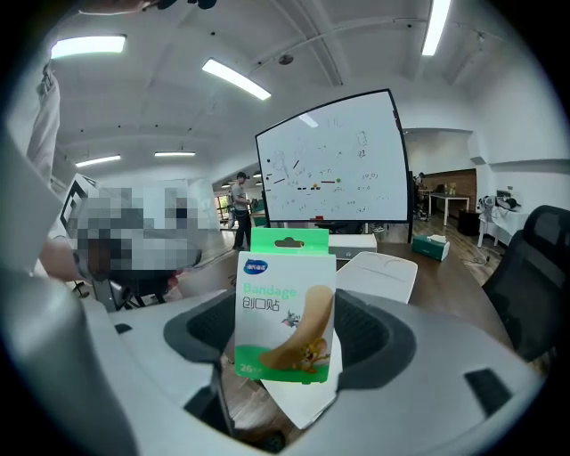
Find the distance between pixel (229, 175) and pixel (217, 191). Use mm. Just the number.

1157

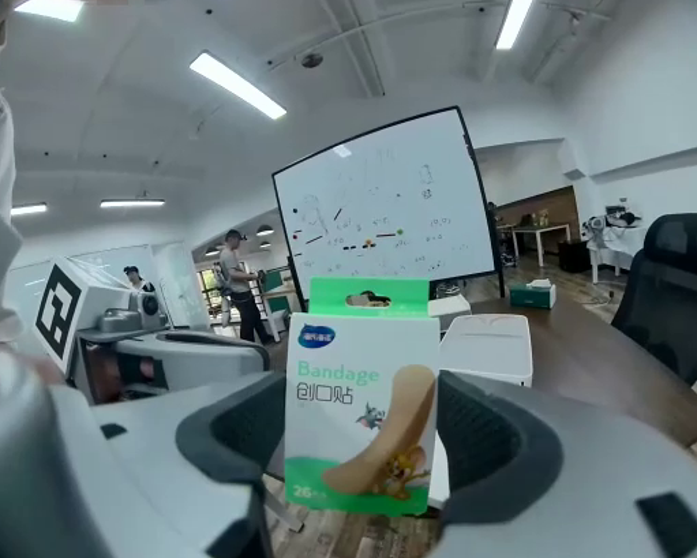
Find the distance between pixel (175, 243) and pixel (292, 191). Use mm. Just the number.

5110

